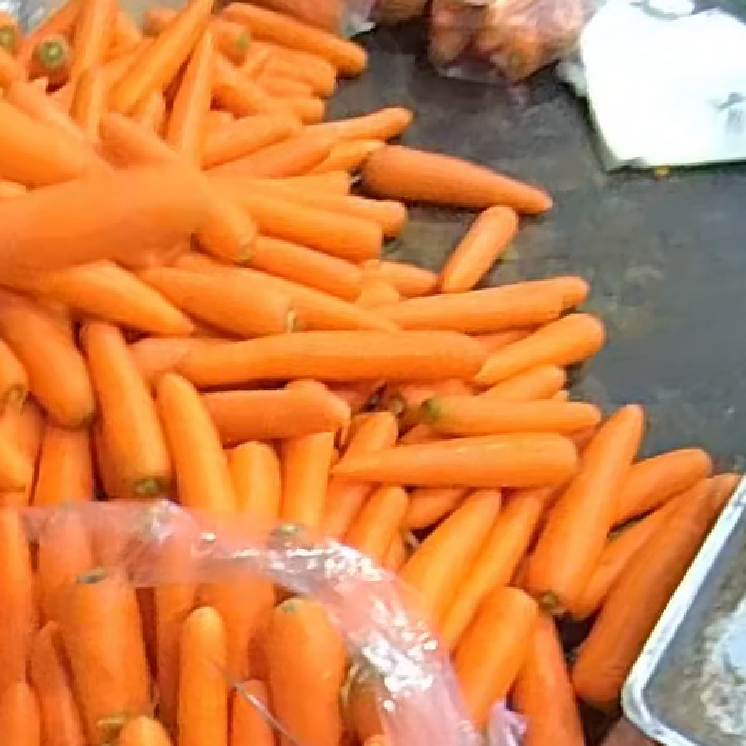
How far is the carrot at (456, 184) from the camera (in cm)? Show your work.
Edges: (362, 165), (552, 205)
Physical span: about 17.1 cm
Apparent span = sqrt((552 - 362)^2 + (205 - 165)^2) = 194 px
Focal length: about 930 px
Distance from the camera = focal length * physical span / apparent span = 930 * 17.1 / 194 = 82.0 cm
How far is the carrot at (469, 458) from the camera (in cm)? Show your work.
Edges: (338, 463), (578, 463)
Physical span: about 15.4 cm
Apparent span = 578 - 338 = 240 px
Distance from the camera = focal length * physical span / apparent span = 930 * 15.4 / 240 = 59.7 cm
